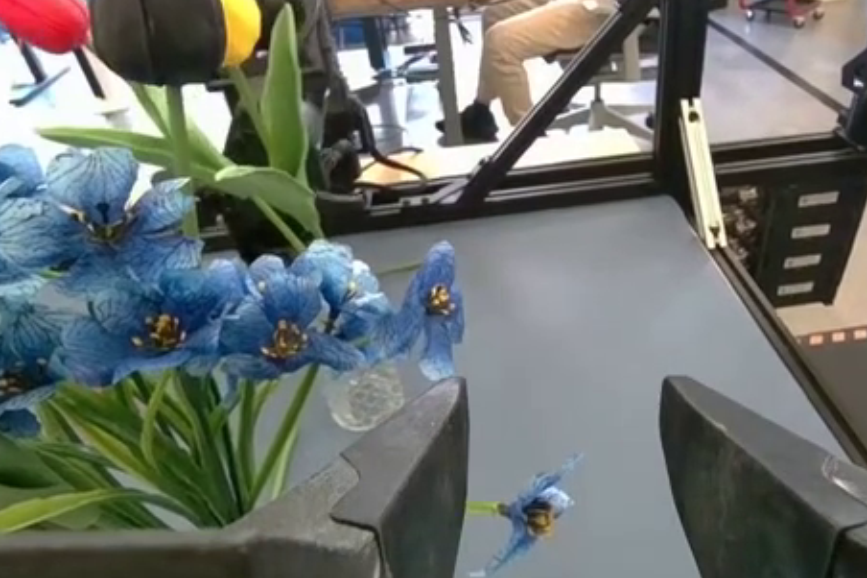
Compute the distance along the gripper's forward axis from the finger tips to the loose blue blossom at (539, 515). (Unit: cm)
Around 0.8 cm to go.
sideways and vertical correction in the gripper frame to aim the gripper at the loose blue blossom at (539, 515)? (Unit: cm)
The gripper should go 0.3 cm left and 3.0 cm down.
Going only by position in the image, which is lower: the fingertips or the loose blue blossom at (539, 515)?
The loose blue blossom at (539, 515) is lower in the image.
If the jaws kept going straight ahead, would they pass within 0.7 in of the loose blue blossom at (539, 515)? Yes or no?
No
